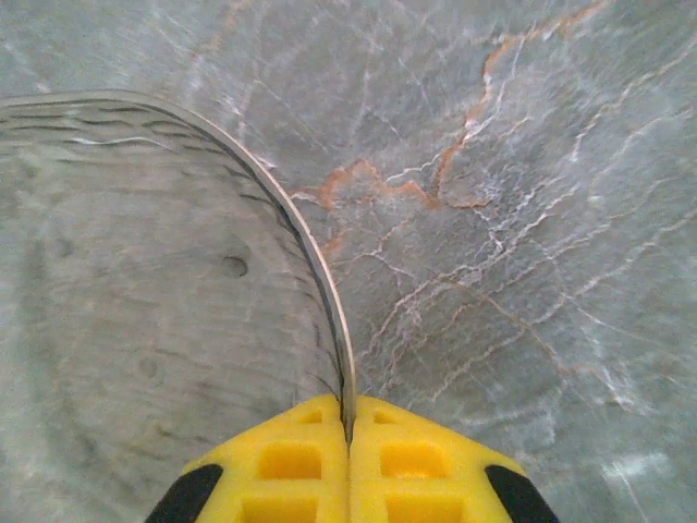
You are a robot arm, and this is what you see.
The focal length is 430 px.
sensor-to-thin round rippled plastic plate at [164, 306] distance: 5 in
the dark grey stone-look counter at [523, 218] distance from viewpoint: 4 in
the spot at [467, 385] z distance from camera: 4 in
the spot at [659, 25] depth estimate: 3 in
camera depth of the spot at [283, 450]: 3 in
